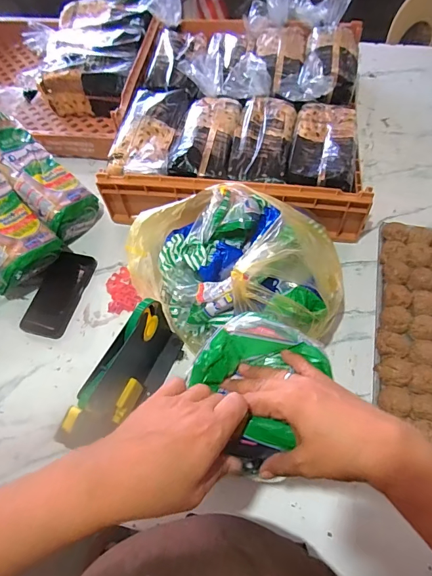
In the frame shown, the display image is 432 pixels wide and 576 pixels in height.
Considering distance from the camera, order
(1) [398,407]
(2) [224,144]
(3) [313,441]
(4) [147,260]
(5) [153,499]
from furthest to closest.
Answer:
1. (2) [224,144]
2. (4) [147,260]
3. (1) [398,407]
4. (3) [313,441]
5. (5) [153,499]

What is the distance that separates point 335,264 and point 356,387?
19.3 cm

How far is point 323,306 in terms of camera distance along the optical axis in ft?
1.676

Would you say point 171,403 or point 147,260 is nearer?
point 171,403

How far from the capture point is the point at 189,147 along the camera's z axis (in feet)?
2.243

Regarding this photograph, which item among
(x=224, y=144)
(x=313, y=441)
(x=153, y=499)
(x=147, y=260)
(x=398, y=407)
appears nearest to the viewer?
(x=153, y=499)

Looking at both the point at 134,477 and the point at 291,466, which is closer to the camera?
the point at 134,477

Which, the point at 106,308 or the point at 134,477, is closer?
the point at 134,477

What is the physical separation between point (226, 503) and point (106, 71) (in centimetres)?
90.1

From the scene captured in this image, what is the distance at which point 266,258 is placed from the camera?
473 mm

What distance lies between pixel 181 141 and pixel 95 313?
1.154 ft

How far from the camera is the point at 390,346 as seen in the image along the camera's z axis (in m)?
0.589

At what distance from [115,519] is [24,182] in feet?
2.035

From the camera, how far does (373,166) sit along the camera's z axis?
81.5 centimetres

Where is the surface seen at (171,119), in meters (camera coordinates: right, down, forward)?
(-0.088, -0.337, 0.761)

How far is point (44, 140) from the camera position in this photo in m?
0.848

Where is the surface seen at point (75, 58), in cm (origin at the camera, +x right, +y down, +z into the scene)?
(-32.8, -53.6, 89.0)

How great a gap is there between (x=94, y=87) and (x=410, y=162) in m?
0.728

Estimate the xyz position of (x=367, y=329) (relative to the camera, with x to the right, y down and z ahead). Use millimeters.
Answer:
(250, 69, 631)

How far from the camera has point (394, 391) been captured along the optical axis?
0.556 metres

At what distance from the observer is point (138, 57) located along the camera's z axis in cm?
88.4

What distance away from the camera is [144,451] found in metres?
0.273

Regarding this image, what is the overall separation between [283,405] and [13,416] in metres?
0.499
